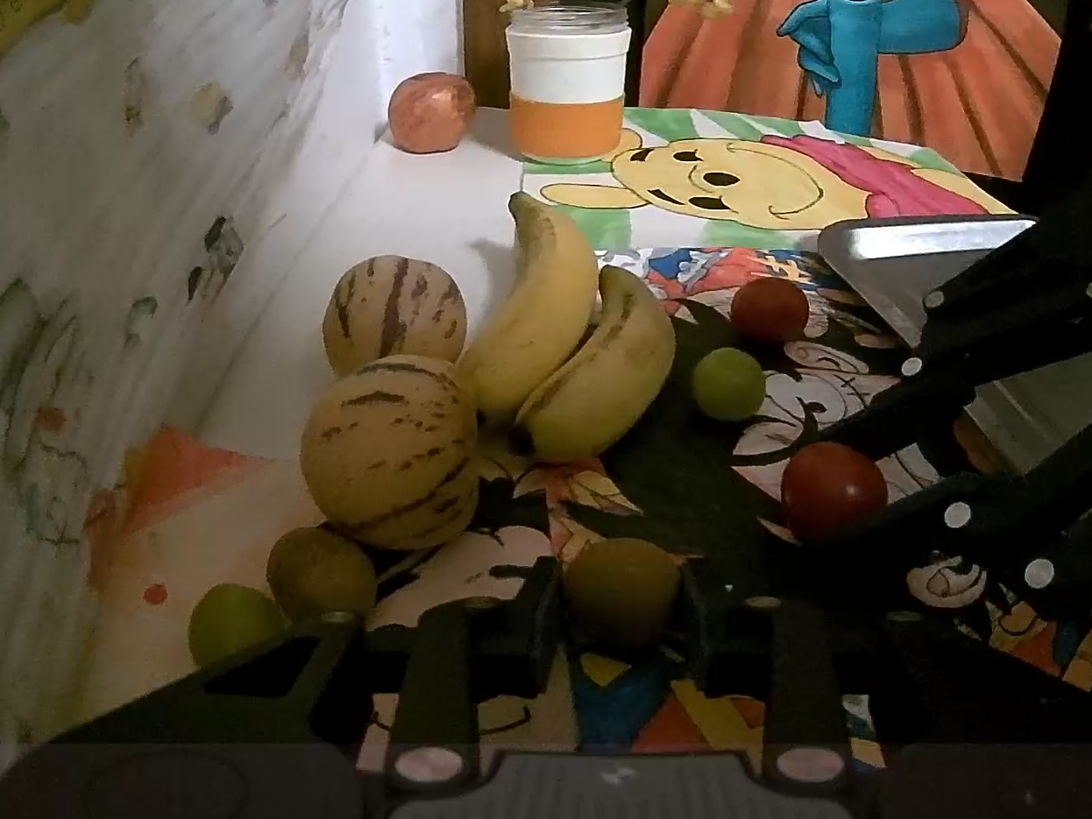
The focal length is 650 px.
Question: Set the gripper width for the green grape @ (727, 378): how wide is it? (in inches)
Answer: Around 1.0in

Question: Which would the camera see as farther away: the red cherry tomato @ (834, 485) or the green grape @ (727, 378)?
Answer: The green grape

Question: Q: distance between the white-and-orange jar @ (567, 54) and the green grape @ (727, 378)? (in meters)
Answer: Around 0.273m

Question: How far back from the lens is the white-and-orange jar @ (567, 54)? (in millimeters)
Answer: Around 367mm

